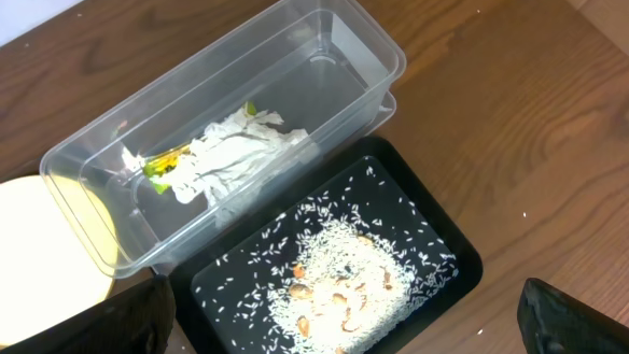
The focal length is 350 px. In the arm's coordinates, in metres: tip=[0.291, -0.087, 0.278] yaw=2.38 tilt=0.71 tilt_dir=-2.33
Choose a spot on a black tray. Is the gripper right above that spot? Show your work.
Black tray: pixel (401, 190)
Where the gripper would land: (342, 289)
Gap right in the image ≈ 0.066 m
Gap up in the image ≈ 0.109 m
Image right, in the arm's axes = (cos(yaw), sin(yaw)) = (cos(2.38), sin(2.38)) = (-0.724, 0.690)
Image up, in the arm's axes = (-sin(yaw), cos(yaw)) = (-0.690, -0.724)
Move = gap right × image right + gap up × image up = 0.066 × (-0.724, 0.690) + 0.109 × (-0.690, -0.724) = (-0.123, -0.033) m
Target = tip + move = (0.291, -0.087) + (-0.123, -0.033) = (0.168, -0.120) m
Distance to move = √((-0.123)² + (-0.033)²) = 0.127 m
Lined up (within 0.02 m)? 0.127 ≥ 0.02, so no
